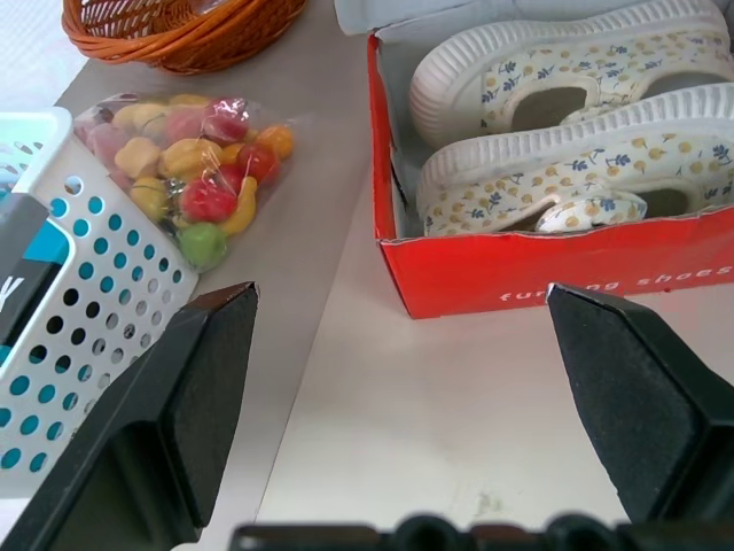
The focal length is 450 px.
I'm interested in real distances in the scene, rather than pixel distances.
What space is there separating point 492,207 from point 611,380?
5.39 inches

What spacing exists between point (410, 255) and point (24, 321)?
0.175 m

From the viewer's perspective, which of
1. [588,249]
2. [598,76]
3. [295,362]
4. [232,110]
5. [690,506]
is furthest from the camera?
[232,110]

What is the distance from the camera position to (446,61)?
23.4cm

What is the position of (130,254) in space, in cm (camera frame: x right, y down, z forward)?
(-12.7, -1.2, 24.4)

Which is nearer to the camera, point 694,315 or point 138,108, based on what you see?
point 694,315

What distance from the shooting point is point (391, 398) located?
23.3cm

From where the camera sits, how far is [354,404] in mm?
237

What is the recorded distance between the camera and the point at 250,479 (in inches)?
9.14

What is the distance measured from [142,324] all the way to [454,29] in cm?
24.1

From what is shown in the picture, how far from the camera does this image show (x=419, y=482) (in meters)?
0.211

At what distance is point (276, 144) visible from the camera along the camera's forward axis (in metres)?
0.322

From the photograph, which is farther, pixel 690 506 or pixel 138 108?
pixel 138 108

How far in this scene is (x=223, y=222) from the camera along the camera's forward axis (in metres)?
0.295

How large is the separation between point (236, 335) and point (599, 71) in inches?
8.38

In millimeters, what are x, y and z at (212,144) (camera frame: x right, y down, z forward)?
(-101, -89, 300)

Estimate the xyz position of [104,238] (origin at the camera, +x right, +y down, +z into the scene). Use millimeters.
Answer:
(-131, -20, 227)

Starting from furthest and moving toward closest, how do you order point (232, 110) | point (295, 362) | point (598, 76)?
point (232, 110), point (295, 362), point (598, 76)

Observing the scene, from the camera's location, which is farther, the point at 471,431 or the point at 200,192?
the point at 200,192

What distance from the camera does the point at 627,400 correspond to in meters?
0.073

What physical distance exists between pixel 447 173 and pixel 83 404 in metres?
0.216

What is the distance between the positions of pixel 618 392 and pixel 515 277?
12.8 centimetres

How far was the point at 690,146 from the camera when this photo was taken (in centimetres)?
18.5
